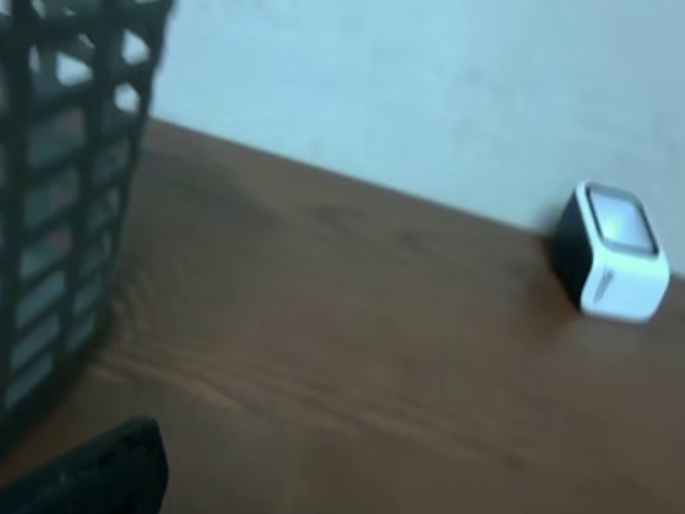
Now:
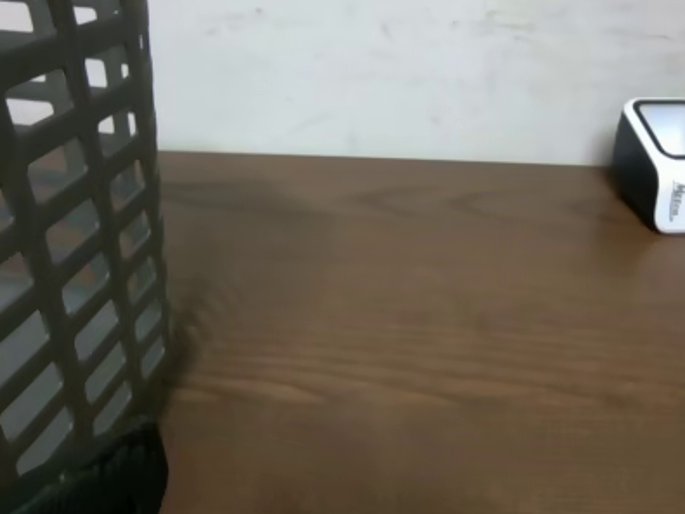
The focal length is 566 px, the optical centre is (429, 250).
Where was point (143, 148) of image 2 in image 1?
[136, 127]
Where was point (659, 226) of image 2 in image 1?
[583, 306]
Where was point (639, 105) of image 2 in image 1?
[590, 188]
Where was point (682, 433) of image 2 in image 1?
[567, 505]
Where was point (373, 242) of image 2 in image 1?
[318, 257]
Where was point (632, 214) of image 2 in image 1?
[560, 287]
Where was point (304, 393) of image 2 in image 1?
[222, 395]
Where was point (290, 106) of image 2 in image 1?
[264, 101]
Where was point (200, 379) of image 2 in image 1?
[117, 359]
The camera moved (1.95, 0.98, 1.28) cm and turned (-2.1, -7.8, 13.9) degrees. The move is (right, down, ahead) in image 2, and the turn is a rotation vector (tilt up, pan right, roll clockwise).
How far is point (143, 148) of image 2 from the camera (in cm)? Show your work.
In image 1: (136, 127)
Lens distortion: small
With the camera's turn undone = (136, 127) rotated by (2.1, 7.8, -13.9) degrees = (204, 175)
Shift in x = 204 − 143 = 61 px
Pixels from centre = 204 − 429 = -225 px
Depth = (focal length × move right − pixels from centre × move ahead) / shift = (566 × 1.95 − (-225) × 1.28) / 61 = (1103.7 − (-288)) / 61 = 1391.7 / 61 = 22.8 cm
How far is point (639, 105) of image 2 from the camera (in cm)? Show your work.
In image 1: (590, 188)
Lens distortion: small
With the camera's turn undone = (590, 188) rotated by (2.1, 7.8, -13.9) degrees = (654, 115)
Shift in x = 654 − 639 = 15 px
Pixels from centre = 654 − 429 = 225 px
Depth = (focal length × move right − pixels from centre × move ahead) / shift = (566 × 1.95 − 225 × 1.28) / 15 = (1103.7 − 288) / 15 = 815.7 / 15 = 54.4 cm
